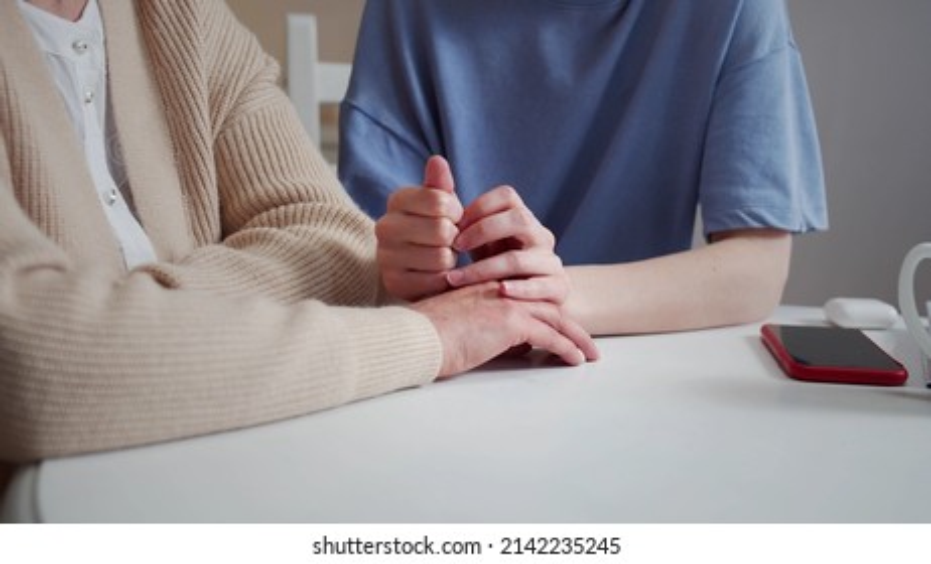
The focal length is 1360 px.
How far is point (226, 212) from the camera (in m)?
1.16
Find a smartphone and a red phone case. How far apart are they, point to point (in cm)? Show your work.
Smartphone: pixel (831, 355), depth ≈ 100.8 cm
Red phone case: pixel (831, 371), depth ≈ 97.0 cm
Difference across the image ≈ 1.4 cm
Depth difference = 100.8 - 97.0 = 3.8 cm
Distance = √(difference across the image² + depth difference²) = √(1.4² + 3.8²) = 4.0 cm
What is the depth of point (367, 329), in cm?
89.9
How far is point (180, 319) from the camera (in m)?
0.84
